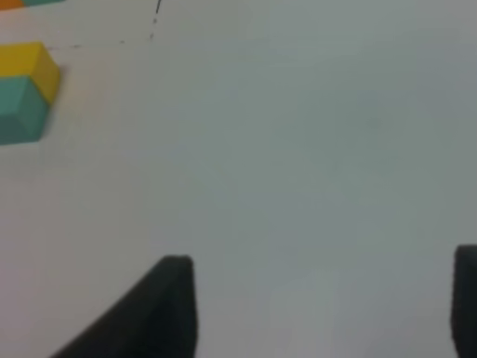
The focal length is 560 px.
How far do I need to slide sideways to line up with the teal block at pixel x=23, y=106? From here, 19.7 cm to the left.
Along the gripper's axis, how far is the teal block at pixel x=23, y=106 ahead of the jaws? That'd be 30.4 cm.
